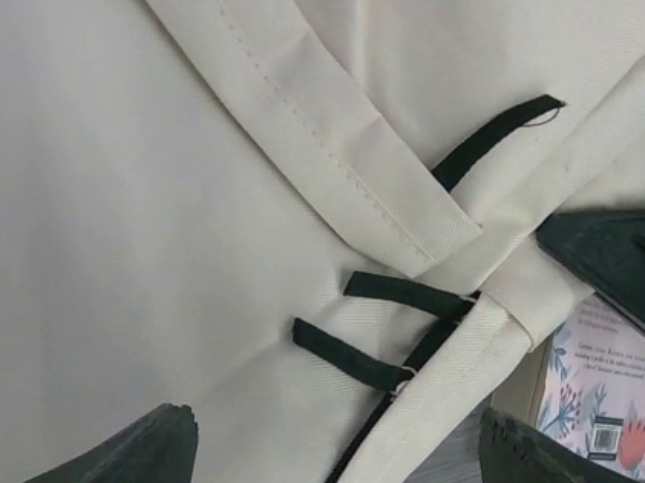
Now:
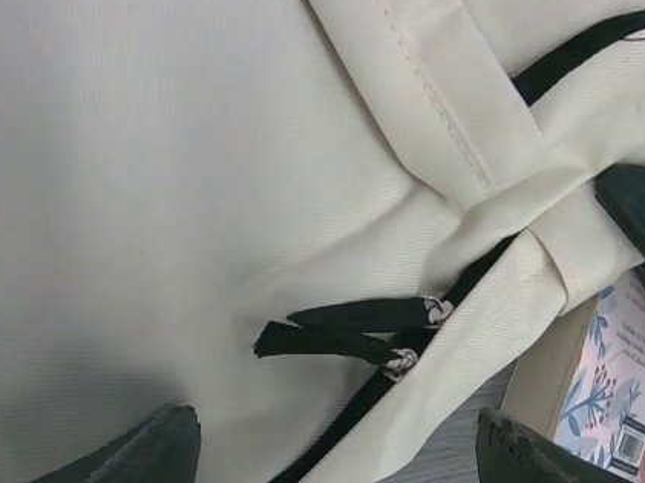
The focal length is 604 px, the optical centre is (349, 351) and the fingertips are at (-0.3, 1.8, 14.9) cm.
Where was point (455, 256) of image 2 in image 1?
[411, 321]
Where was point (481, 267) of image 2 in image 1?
[442, 329]
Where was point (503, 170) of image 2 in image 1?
[437, 246]
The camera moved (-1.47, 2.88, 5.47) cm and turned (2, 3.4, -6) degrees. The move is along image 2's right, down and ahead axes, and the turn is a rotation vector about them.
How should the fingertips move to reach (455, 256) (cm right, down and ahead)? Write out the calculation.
Match in image 1: (411, 321)
Lens distortion: small
With the camera's turn undone = (411, 321) rotated by (-2, -3.4, 6) degrees = (377, 347)
Parallax in y = 347 - 256 = 91 px
Pixels from centre = 347 - 351 = -4 px
Depth = (focal length * move down - pixels from centre * move ahead) / parallax = (604 * 2.88 - (-4) * 5.47) / 91 = (1739.52 - (-21.88)) / 91 = 1761.4 / 91 = 19.4 cm
Right of the camera = (x - centre x) * depth / focal length = (455 - 349) * 19.4 / 604 = 3.4 cm
Down from the camera = (y - centre y) * depth / focal length = (256 - 351) * 19.4 / 604 = -3.1 cm
From the fingertips = (right, down, depth) - fingertips = (3.4, -3.1, 19.4) - (-0.3, 1.8, 14.9) = (3.7, -4.9, 4.5) cm
Between the fingers? no
